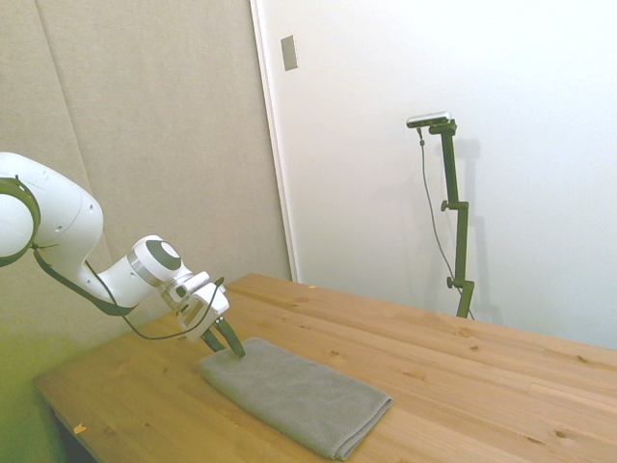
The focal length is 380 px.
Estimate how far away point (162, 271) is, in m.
0.782
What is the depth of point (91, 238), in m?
0.609
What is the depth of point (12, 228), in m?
0.416
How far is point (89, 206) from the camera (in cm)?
59.3
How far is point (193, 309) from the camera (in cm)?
86.6
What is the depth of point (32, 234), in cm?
44.9
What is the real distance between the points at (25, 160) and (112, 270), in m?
0.316
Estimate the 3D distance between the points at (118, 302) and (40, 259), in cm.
18.3
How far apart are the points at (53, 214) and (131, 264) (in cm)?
24.9
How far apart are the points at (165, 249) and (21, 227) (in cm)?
37.7
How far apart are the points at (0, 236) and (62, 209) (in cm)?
14.6
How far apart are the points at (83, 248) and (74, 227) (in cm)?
5.3
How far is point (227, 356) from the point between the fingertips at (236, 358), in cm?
3.9
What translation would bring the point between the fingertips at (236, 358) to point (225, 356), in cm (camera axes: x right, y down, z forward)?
-3.2, 0.4, 2.5
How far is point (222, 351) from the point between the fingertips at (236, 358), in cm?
4.8
